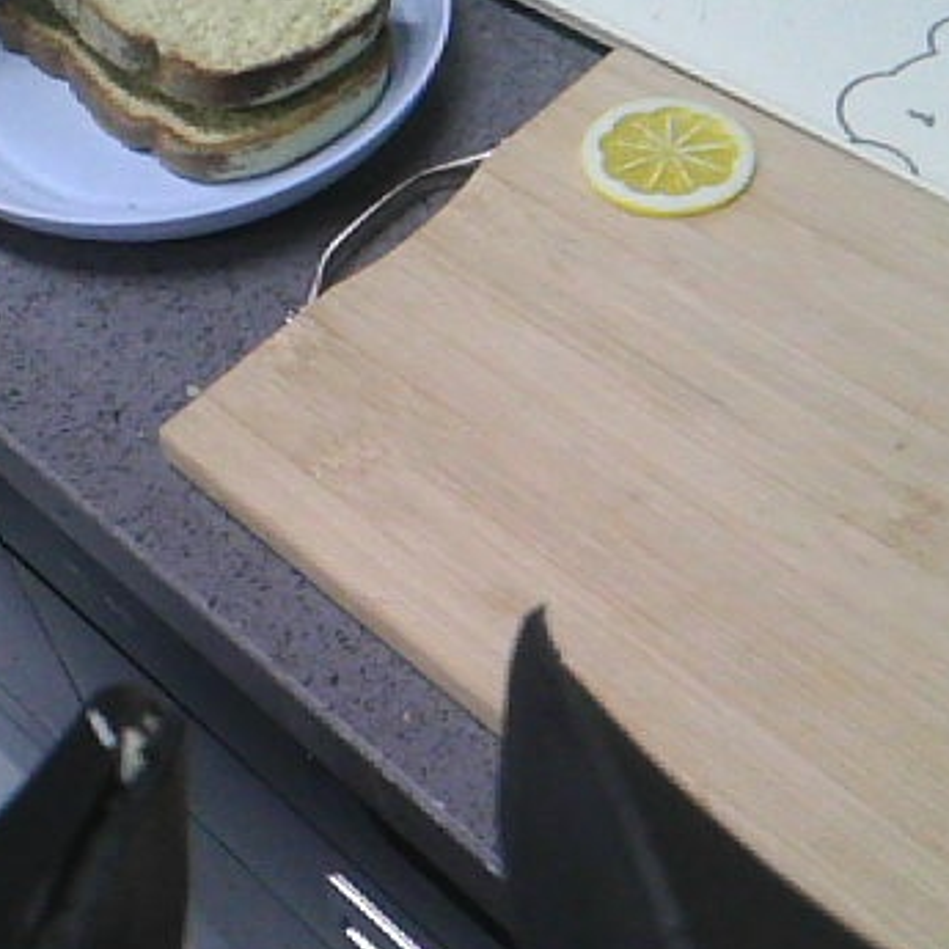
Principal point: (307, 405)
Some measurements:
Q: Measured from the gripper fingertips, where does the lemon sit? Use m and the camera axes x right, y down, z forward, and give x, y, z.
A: (0.119, -0.118, 0.350)
